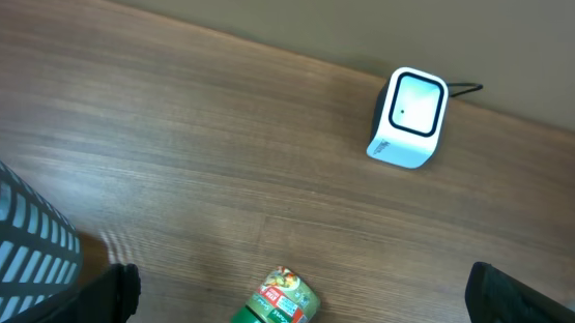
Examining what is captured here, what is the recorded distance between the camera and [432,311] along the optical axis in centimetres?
43.8

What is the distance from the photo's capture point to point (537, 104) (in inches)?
22.19

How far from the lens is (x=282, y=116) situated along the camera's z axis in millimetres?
516

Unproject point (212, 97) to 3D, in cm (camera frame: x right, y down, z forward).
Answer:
(-11.2, -9.6, 51.0)

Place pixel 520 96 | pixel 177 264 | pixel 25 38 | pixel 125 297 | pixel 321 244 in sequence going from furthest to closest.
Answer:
pixel 520 96 → pixel 25 38 → pixel 321 244 → pixel 177 264 → pixel 125 297

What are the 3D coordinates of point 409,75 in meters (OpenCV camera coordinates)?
(0.174, -0.123, 0.472)

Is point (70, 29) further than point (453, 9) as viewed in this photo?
Yes

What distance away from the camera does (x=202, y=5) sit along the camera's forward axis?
53.1cm

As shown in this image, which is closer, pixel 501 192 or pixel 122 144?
pixel 122 144

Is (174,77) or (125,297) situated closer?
(125,297)

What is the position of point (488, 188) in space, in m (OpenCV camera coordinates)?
(0.323, 0.044, 0.524)

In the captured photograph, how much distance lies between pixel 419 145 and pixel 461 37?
0.175 metres

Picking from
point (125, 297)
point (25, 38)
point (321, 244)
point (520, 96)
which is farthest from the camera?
point (520, 96)

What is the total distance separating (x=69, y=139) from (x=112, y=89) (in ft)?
0.297

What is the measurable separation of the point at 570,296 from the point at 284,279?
0.441 metres

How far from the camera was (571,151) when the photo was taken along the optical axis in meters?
0.581

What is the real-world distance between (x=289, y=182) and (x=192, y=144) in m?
0.147

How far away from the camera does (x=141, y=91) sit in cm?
49.7

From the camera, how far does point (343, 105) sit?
1.778 feet

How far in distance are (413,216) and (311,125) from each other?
20.4 cm

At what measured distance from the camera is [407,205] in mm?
491

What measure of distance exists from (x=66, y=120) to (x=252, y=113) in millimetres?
251

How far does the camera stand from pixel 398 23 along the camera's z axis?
0.483 meters
